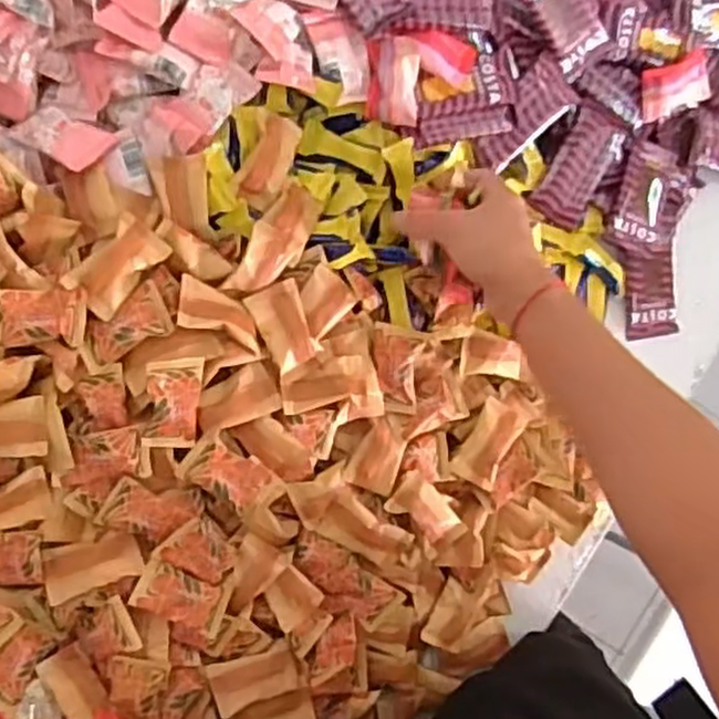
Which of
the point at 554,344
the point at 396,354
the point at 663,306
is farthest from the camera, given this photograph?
the point at 663,306

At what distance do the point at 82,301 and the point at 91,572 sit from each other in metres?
0.188

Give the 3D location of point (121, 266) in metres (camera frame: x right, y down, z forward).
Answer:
(-0.155, -0.060, 0.529)

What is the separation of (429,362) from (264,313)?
14.5 cm

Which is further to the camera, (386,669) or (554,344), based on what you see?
(386,669)

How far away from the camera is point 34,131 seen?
0.543m

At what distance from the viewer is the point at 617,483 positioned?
1.525 feet

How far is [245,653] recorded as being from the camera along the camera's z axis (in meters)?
0.591

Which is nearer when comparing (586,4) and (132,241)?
(132,241)

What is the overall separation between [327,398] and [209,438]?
0.087 metres

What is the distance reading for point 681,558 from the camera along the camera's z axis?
432mm

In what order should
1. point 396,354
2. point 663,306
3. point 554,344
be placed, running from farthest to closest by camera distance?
point 663,306 → point 396,354 → point 554,344

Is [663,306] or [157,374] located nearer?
[157,374]

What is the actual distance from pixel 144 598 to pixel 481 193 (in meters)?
0.365

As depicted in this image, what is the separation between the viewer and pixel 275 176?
1.900 ft

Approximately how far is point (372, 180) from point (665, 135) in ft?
0.867

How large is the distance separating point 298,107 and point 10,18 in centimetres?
19.7

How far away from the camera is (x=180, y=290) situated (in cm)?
53.6

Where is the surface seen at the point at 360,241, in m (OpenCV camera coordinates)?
(0.000, -0.084, 0.593)

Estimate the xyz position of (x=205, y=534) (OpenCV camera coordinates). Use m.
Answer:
(-0.107, 0.123, 0.553)

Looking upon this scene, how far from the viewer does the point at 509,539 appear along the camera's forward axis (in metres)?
0.635

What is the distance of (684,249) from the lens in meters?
0.694

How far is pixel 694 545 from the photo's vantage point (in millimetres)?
429
